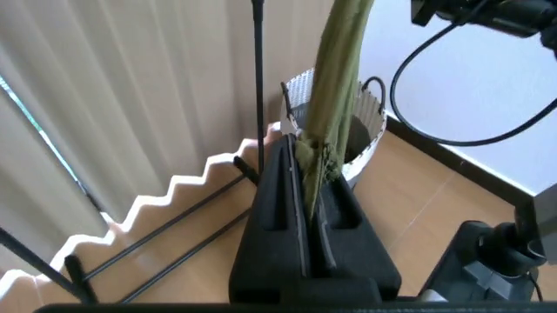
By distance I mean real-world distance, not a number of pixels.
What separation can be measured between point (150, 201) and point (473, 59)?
1431 mm

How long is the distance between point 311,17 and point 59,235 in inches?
50.13

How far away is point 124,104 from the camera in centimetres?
85.4

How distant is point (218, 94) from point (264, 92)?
0.785 feet

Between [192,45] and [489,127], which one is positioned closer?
[192,45]

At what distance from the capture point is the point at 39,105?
69.3 cm

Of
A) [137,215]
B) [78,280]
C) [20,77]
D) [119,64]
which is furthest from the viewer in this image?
[137,215]

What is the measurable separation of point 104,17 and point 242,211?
0.799m

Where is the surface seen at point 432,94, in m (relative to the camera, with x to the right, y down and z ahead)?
(0.743, -0.284, 1.329)

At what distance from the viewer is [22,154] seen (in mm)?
752

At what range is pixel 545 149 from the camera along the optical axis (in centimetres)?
106.7

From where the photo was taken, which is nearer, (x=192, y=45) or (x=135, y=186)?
(x=192, y=45)

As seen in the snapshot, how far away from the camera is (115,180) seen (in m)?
1.000

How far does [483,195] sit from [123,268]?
152.5cm

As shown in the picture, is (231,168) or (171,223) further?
(231,168)

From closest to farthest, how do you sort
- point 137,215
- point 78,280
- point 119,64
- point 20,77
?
point 20,77
point 119,64
point 78,280
point 137,215

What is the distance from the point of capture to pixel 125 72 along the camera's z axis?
0.820 metres

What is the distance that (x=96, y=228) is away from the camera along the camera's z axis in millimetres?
1038

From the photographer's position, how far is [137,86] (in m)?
0.868

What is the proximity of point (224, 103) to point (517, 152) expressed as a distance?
1204mm

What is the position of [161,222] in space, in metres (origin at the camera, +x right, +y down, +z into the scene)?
(-0.454, 0.273, 1.145)

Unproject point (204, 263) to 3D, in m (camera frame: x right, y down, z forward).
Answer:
(-0.251, 0.397, 1.029)

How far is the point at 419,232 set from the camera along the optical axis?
3.727ft
